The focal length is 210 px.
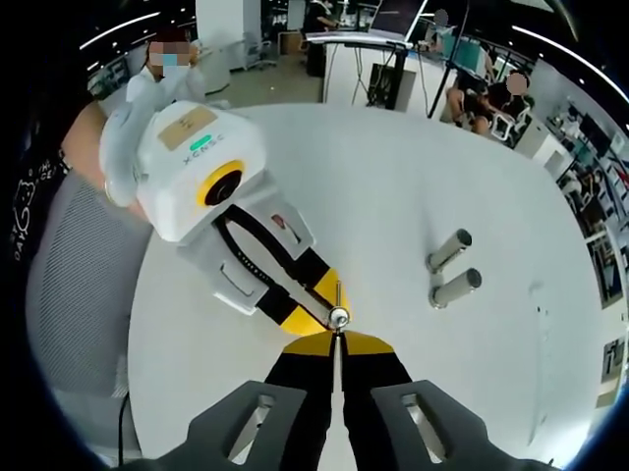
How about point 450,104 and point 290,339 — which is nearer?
point 290,339

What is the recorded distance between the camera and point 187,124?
6.1cm

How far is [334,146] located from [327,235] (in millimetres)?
168

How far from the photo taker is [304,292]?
0.644 feet

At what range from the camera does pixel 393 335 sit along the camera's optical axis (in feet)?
0.591

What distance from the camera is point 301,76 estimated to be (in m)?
2.416

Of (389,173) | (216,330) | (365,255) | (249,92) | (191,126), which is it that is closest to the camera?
(191,126)

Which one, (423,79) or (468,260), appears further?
(423,79)

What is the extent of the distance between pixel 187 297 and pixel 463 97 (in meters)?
2.333

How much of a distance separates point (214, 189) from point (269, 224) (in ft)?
0.207

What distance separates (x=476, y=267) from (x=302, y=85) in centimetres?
287.4

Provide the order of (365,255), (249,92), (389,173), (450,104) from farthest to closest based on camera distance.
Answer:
(249,92) > (450,104) > (389,173) > (365,255)

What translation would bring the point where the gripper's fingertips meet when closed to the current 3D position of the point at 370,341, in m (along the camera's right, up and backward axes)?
(0.017, 0.012, 0.034)

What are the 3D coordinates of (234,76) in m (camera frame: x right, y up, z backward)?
(-1.665, 2.933, -2.579)

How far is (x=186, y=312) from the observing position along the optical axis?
174mm

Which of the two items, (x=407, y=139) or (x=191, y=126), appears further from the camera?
(x=407, y=139)

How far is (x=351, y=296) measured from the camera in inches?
7.81

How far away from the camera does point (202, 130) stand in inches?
2.44

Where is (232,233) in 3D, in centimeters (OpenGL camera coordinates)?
(-11.0, 0.8, -22.4)

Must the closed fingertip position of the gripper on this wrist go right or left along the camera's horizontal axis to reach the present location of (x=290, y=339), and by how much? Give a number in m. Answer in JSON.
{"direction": "left", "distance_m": 0.038}

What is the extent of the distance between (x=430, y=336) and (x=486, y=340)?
87mm

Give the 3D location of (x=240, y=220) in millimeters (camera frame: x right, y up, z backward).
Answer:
(-58, 13, -131)

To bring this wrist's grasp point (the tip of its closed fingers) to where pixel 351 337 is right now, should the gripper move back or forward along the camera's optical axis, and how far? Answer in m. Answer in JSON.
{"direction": "back", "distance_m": 0.022}

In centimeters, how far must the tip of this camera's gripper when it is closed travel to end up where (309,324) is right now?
2.0

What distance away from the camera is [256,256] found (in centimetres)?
21.2

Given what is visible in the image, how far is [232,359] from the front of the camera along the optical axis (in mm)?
158

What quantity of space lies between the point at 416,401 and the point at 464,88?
2.405 m
